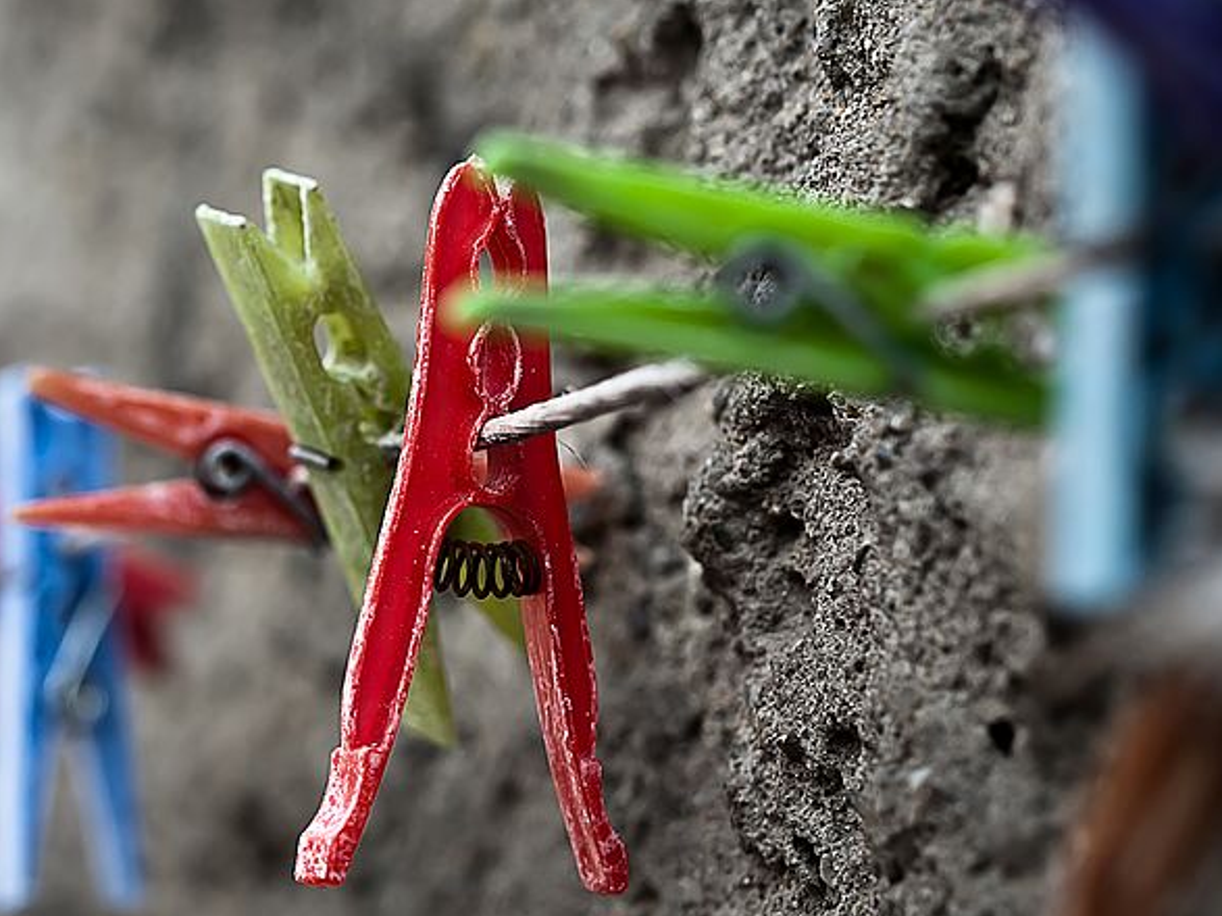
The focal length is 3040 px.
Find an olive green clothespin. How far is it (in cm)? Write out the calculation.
Position in the image: (332, 386)
Opposite edges: (261, 182), (456, 735)
Apparent size = sqrt((456 - 261)**2 + (735 - 182)**2) = 586 px
Actual size ~ 6.5 cm
Depth = focal length * actual size / apparent size = 3040 * 6.5 / 586 = 33.7 cm
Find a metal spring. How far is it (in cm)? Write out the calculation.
Position in the image: (488, 569)
Opposite edges: (438, 567), (540, 571)
Apparent size = sqrt((540 - 438)**2 + (571 - 567)**2) = 102 px
Actual size ~ 1.1 cm
Depth = focal length * actual size / apparent size = 3040 * 1.1 / 102 = 32.8 cm
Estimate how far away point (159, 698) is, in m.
0.560
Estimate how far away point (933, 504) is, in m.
0.333
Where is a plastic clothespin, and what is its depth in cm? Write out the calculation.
Position in the image: (434, 556)
Opposite edges: (340, 881), (477, 169)
Apparent size = sqrt((477 - 340)**2 + (881 - 169)**2) = 725 px
Actual size ~ 7.5 cm
Depth = focal length * actual size / apparent size = 3040 * 7.5 / 725 = 31.4 cm
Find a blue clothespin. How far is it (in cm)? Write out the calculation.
Position in the image: (53, 654)
Opposite edges: (23, 367), (111, 904)
Apparent size = sqrt((111 - 23)**2 + (904 - 367)**2) = 544 px
Actual size ~ 7.6 cm
Depth = focal length * actual size / apparent size = 3040 * 7.6 / 544 = 42.5 cm
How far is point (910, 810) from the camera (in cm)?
33.3
